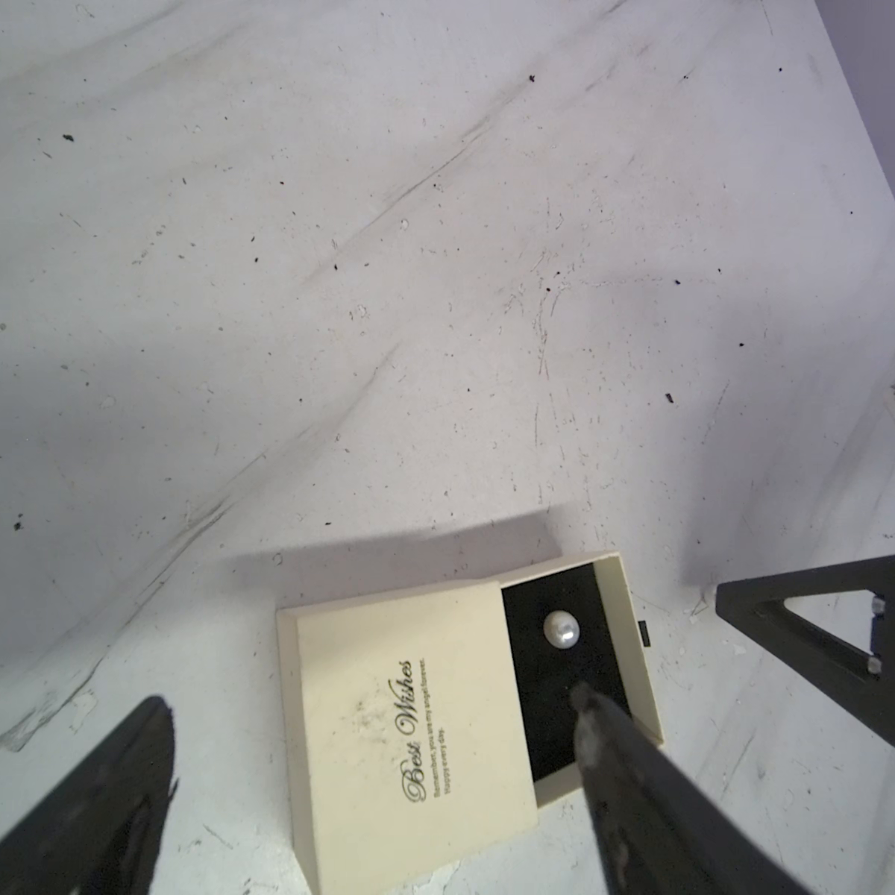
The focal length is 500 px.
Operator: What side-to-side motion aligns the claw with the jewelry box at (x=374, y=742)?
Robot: 0.3 centimeters left
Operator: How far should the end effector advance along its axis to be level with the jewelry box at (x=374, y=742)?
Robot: 4.1 centimeters
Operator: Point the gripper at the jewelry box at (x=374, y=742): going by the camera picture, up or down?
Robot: down
